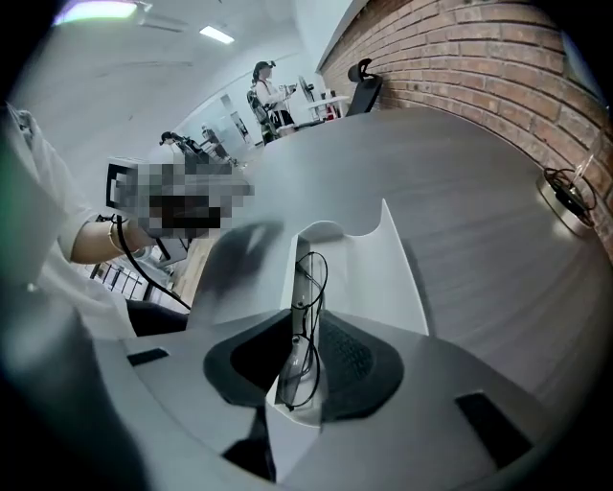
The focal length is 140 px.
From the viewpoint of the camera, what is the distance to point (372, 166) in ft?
0.745

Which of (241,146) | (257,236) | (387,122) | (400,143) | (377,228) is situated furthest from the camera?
(241,146)

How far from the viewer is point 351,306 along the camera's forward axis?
119 mm

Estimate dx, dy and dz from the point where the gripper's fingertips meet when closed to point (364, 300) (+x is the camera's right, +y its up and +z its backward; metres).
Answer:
(0.057, 0.002, -0.012)

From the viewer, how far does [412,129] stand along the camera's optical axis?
0.912 feet

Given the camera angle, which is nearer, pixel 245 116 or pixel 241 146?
pixel 245 116

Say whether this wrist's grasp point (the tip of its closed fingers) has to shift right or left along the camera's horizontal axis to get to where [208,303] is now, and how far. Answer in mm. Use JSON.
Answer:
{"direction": "left", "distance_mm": 132}

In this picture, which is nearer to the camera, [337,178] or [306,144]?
[337,178]

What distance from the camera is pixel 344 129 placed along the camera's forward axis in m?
0.395

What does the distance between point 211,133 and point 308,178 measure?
5.586 meters

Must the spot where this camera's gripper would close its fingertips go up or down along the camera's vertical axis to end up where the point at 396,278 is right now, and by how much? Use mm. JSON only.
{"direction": "up", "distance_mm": 21}

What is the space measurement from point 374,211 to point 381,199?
0.024 meters

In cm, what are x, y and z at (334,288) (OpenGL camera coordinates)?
(2.6, -4.3, -13.3)

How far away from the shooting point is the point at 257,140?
3.832 meters

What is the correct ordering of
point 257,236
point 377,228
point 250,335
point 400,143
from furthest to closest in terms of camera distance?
point 400,143, point 257,236, point 377,228, point 250,335

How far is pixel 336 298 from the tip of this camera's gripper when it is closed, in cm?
3.9

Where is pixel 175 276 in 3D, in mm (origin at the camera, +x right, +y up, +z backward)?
(-1492, -380, -1288)

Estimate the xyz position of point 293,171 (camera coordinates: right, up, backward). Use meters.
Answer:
(-0.032, 0.164, -0.310)

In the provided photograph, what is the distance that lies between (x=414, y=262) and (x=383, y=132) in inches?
14.85

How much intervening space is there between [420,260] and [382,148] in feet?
0.865

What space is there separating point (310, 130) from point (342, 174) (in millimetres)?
425

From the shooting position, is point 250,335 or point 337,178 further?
point 337,178

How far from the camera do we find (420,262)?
117 millimetres

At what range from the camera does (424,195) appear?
0.157 meters

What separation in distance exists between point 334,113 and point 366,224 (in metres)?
2.103

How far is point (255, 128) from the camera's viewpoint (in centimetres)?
360.3

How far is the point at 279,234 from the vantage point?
0.202 metres
